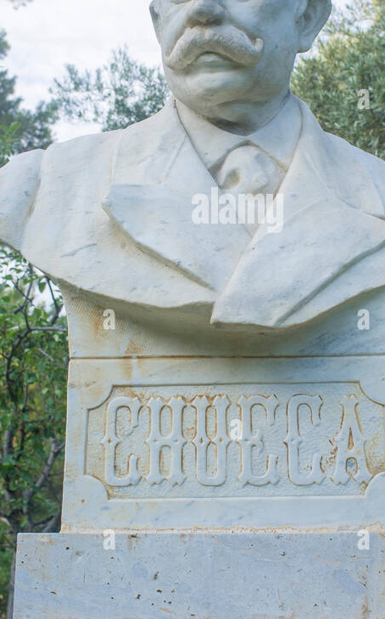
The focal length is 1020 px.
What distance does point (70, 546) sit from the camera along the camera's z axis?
3.18 m

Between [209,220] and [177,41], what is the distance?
66 cm

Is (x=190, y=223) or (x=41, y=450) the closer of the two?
(x=190, y=223)

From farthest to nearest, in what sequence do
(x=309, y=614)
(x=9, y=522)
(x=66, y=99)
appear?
1. (x=66, y=99)
2. (x=9, y=522)
3. (x=309, y=614)

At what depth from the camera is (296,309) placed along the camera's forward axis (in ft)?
10.2

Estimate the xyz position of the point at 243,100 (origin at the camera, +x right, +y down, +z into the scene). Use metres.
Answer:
(0.18, -0.75, 3.63)

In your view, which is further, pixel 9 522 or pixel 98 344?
pixel 9 522

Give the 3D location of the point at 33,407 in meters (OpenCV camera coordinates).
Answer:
(-1.13, 0.70, 7.38)

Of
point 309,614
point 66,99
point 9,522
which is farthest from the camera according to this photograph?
point 66,99

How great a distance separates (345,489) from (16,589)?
1048mm

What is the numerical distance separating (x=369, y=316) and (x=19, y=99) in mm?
10391

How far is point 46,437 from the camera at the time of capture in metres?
6.94

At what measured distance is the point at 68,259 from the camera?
3336 mm

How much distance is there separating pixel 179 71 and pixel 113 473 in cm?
141

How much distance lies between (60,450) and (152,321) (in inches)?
157

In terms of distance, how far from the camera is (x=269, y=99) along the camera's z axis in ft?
12.1

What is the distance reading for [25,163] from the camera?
11.8 ft

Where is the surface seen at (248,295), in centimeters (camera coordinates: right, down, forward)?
(17, -4, 309)

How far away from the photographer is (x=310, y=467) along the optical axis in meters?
3.26

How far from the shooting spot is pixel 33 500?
24.3ft

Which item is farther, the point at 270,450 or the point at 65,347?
the point at 65,347

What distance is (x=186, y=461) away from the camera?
3298 mm

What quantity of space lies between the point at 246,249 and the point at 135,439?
0.71 meters
